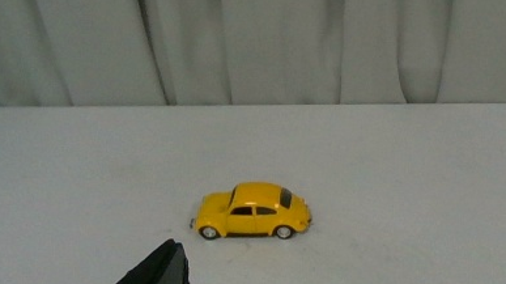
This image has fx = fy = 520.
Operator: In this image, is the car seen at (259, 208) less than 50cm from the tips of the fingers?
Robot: Yes
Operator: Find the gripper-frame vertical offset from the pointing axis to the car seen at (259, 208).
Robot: 21.1cm down
